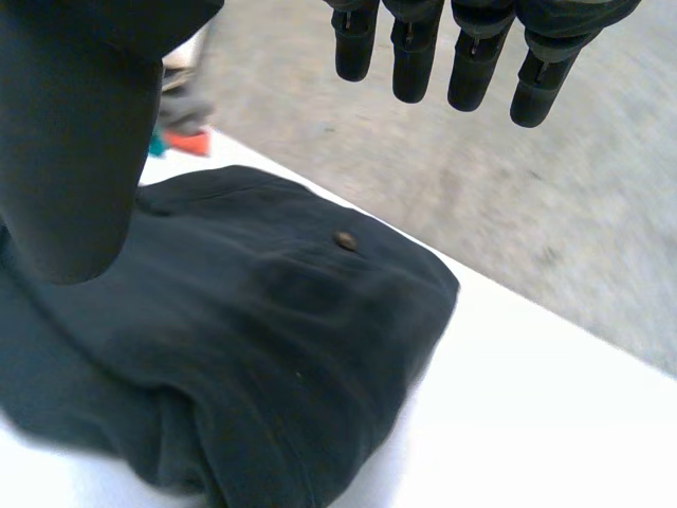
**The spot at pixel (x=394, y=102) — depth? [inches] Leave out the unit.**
27

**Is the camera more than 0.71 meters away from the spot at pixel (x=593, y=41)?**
No

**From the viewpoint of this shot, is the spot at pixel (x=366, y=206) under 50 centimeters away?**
No

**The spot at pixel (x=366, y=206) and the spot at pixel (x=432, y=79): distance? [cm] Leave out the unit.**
23

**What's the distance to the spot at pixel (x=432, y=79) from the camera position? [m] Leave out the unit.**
0.66

